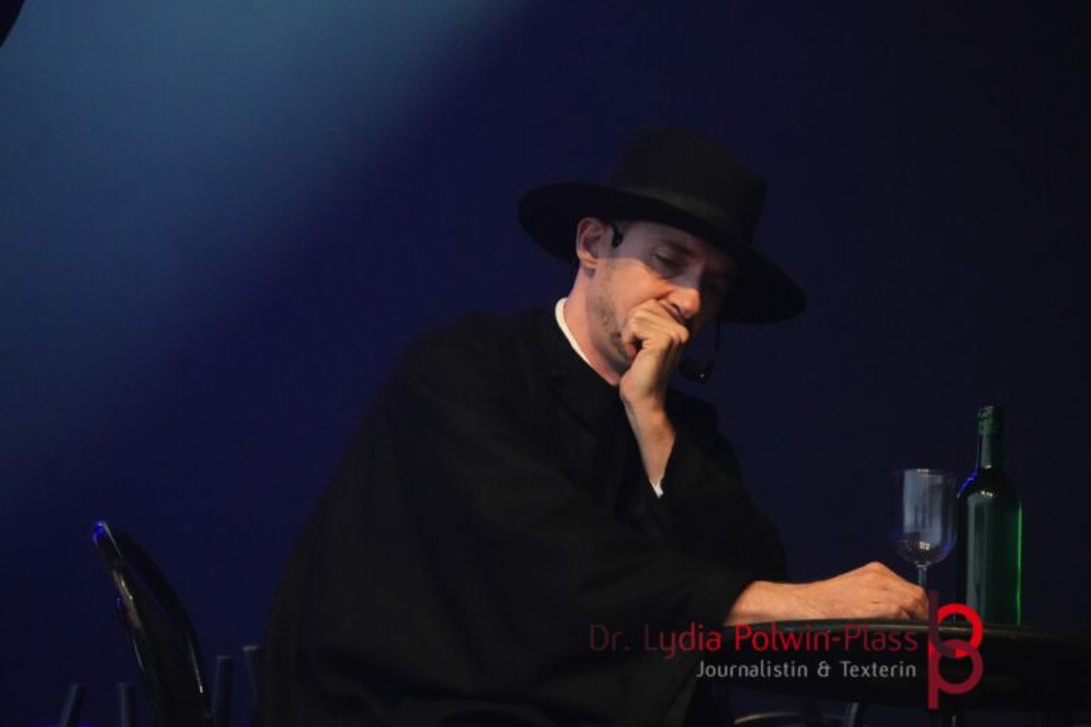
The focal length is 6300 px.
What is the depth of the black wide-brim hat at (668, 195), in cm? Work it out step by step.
Endpoints: (522, 199), (806, 303)
Physical size ≈ 35.6 cm
Size in the image = √((806 - 522)² + (303 - 199)²) = 302 px
Distance = focal length · physical size / size in the image = 6300 · 35.6 / 302 = 742.6 cm
